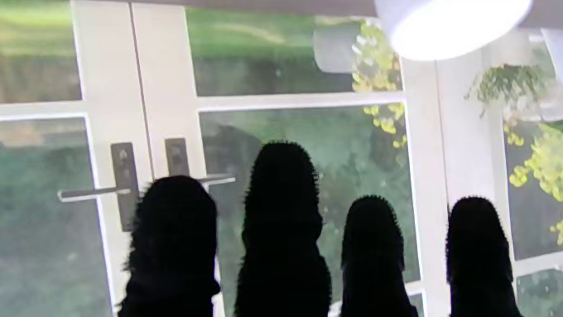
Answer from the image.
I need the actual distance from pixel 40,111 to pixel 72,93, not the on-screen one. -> 2.7 centimeters
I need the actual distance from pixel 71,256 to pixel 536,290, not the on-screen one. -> 50.3 centimeters
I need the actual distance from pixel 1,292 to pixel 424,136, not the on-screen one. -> 39.9 centimeters
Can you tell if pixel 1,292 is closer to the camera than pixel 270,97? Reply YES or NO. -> YES
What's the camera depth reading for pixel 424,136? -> 47.8 centimeters
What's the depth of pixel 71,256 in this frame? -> 37.9 centimeters
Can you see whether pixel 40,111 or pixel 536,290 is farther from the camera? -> pixel 536,290
